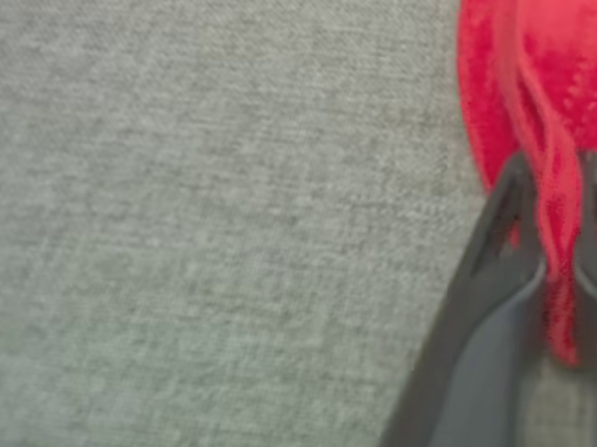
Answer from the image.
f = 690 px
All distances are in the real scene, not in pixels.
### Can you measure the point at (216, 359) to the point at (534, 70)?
59 mm

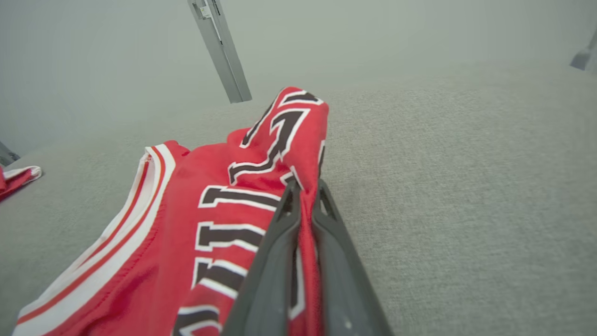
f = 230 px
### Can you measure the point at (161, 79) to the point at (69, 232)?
585 mm

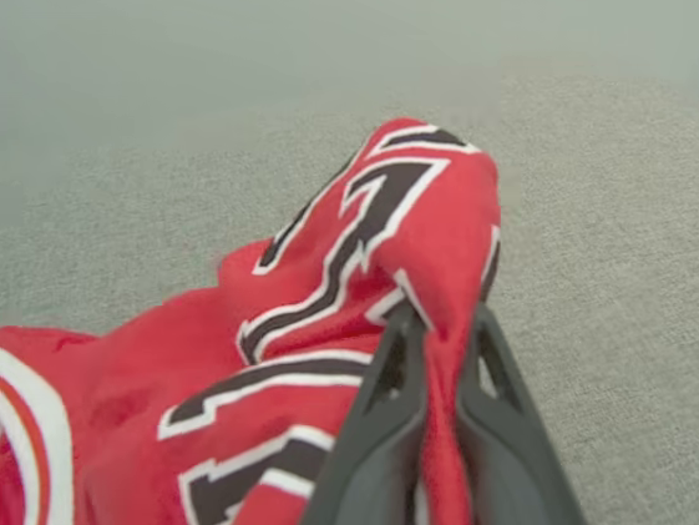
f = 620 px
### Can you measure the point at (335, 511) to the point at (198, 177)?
299 mm

